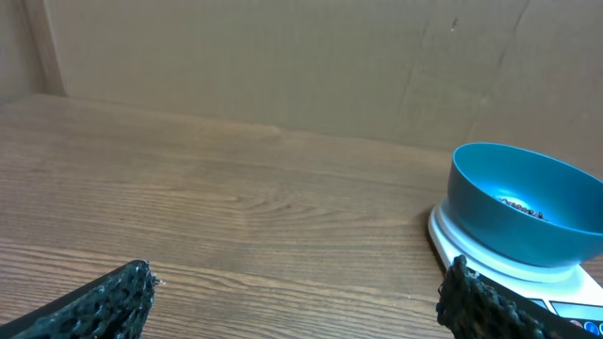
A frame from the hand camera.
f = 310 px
Q1. Which of the scale seen at (562, 288) and the bowl seen at (499, 172) is closer to the fingertips of the robot arm?
A1. the scale

